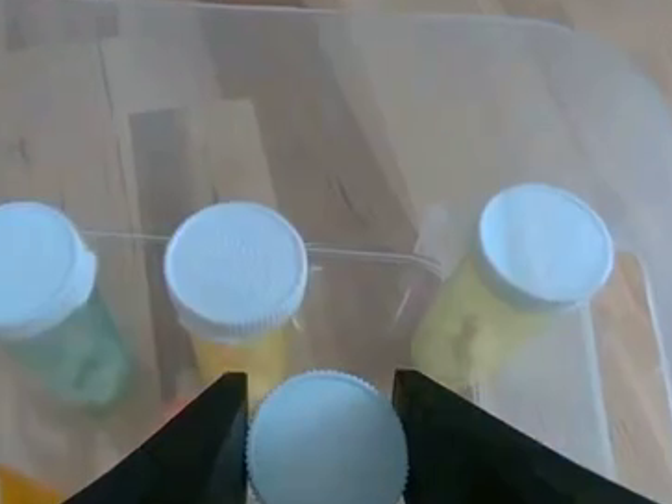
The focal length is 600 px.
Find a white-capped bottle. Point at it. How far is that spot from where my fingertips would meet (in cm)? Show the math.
Where the fingertips would meet: pixel (329, 394), depth ≈ 10.9 cm
White-capped bottle: pixel (324, 458), depth ≈ 8.8 cm
Forward = object depth - fingertip depth = 8.8 - 10.9 = -2.1 cm
Right of the fingertips ≈ -0.3 cm
Down from the fingertips ≈ 0.6 cm
Straight-line distance = √(forward² + right² + down²) = √((-2.1)² + (-0.3)² + 0.6²) = 2.2 cm
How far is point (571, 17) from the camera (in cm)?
23.2
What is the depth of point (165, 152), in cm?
20.1
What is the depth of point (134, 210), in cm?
19.0
